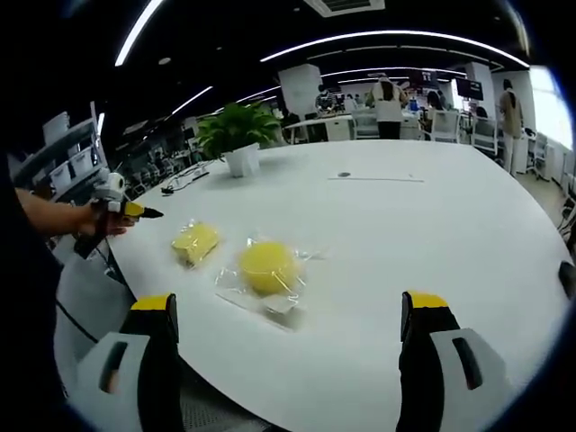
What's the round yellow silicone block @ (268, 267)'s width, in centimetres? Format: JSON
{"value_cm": 7.7}

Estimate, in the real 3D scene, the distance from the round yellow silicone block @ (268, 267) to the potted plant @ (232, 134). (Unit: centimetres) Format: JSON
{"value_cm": 61.7}

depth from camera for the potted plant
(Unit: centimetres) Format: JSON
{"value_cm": 68.5}

